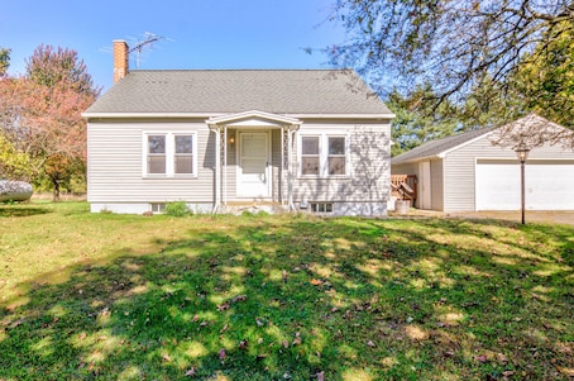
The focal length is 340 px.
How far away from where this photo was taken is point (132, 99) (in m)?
11.5

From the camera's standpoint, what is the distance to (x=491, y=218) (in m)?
11.7

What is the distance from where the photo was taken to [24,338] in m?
3.05

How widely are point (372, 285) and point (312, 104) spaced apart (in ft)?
28.7

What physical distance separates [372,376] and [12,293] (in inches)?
168

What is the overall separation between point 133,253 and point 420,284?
14.7 feet

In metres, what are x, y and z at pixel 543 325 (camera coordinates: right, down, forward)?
(2.51, 1.33, 3.72)

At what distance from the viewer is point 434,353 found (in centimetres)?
318

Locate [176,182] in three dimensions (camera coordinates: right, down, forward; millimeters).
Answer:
(-3820, -271, 11334)

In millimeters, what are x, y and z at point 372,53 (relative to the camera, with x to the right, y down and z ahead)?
(1186, -1949, 4924)

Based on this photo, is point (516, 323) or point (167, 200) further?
point (167, 200)

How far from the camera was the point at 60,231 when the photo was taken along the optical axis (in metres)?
7.38

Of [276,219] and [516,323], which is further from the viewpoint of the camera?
[276,219]

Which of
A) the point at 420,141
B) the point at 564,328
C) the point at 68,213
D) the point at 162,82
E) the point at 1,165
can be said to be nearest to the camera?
the point at 564,328

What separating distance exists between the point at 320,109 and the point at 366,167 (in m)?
2.56

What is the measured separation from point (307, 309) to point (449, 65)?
4.04 meters

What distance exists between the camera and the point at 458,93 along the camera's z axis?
5701 millimetres

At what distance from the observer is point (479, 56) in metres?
4.99

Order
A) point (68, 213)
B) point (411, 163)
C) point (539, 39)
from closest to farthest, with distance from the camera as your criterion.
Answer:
point (539, 39)
point (68, 213)
point (411, 163)

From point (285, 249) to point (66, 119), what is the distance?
20.9 meters

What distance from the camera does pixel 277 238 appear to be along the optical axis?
6789 mm

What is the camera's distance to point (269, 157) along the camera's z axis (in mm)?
11859

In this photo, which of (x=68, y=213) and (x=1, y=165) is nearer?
(x=1, y=165)
